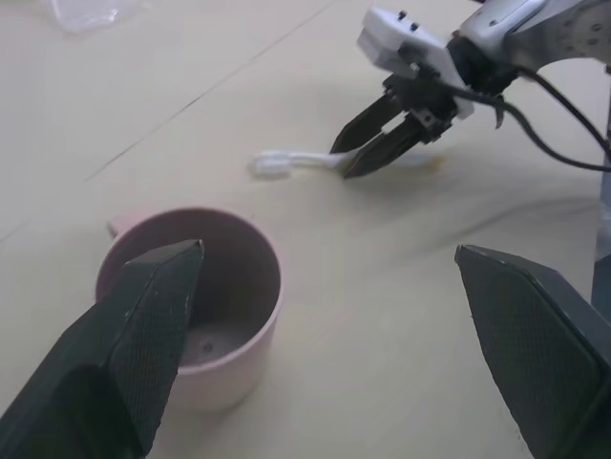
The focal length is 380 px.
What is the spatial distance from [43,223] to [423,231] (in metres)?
0.30

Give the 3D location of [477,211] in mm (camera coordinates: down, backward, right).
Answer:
(-17, -337, 155)

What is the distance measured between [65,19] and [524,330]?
0.57 meters

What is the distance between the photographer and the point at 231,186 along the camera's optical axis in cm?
32.7

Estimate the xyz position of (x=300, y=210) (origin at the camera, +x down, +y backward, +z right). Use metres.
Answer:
(-0.017, -0.319, -0.004)

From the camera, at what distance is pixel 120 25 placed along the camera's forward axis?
449 mm

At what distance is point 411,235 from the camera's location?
315mm

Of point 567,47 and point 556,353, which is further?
point 567,47

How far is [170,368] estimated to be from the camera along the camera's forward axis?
7.8 cm

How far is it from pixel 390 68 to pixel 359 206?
0.11 meters

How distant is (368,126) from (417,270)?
136mm

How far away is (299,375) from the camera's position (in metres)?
0.24

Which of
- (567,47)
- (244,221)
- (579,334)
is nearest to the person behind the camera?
(579,334)

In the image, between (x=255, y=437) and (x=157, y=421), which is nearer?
(x=157, y=421)

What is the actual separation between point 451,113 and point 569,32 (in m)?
0.09

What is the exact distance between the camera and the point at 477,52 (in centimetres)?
28.6

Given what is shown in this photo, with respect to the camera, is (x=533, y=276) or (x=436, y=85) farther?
(x=436, y=85)

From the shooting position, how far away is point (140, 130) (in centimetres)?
35.7

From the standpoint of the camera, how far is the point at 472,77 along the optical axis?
29.5 centimetres

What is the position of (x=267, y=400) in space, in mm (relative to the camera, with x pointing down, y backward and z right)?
(104, -230, -23)

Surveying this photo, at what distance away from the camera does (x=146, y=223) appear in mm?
180

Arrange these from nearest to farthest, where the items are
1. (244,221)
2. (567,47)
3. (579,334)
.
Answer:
(579,334)
(244,221)
(567,47)

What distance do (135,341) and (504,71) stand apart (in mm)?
328
